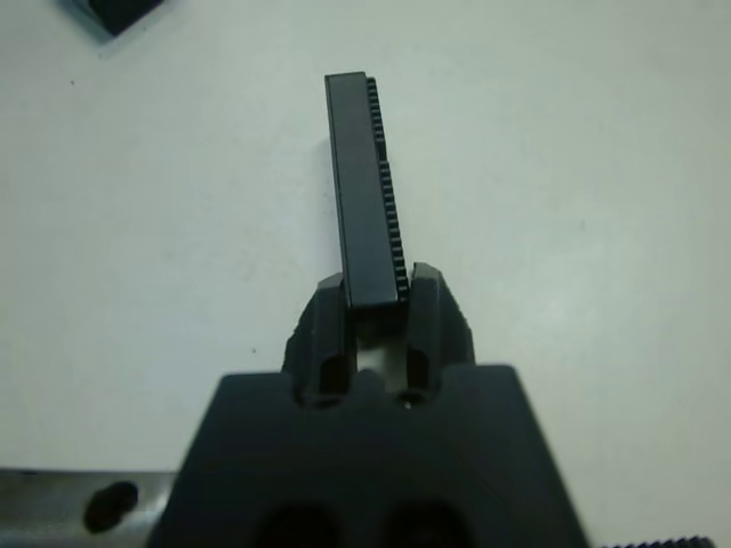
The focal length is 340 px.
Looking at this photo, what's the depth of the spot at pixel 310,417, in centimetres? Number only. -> 5.4
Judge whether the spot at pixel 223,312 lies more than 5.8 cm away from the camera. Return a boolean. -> true
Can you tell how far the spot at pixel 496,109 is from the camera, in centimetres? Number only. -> 15.5
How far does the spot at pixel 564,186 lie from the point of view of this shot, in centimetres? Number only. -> 14.2
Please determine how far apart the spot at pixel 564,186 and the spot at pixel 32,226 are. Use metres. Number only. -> 0.249
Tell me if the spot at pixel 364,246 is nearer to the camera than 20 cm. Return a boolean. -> true
